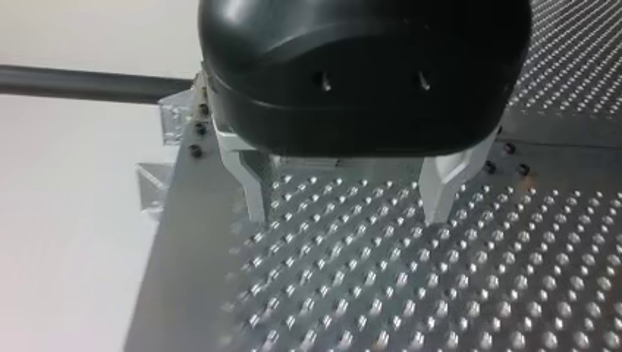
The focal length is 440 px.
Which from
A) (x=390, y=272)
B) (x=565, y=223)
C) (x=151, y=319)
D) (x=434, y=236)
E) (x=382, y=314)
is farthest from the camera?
(x=565, y=223)

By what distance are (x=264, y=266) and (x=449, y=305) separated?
0.374 feet

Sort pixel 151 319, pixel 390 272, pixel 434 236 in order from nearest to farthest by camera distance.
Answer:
1. pixel 151 319
2. pixel 390 272
3. pixel 434 236

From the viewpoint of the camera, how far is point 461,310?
10.51 inches

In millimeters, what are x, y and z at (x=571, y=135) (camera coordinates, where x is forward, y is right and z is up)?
(441, 251, 53)

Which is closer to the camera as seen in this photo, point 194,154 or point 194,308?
point 194,308

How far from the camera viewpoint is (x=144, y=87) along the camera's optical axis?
1.521ft

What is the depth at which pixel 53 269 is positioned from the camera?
0.25m

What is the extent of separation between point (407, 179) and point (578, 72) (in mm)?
355

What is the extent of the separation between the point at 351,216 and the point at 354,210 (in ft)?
0.03

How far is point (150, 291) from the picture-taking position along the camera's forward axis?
250 mm

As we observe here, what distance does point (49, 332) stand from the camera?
0.740 feet

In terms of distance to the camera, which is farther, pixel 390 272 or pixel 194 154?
pixel 194 154

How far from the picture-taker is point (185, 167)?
1.092 ft

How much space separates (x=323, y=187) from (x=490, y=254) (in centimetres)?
12.6

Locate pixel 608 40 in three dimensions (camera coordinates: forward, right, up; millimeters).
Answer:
(669, 438, 225)

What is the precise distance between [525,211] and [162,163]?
28.7cm

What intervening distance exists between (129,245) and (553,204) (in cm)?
31.3

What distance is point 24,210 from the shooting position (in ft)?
0.93

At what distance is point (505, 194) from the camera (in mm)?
357

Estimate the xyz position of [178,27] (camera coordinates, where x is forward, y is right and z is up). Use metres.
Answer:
(0.554, -0.170, 0.201)

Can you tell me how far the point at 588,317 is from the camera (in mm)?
274
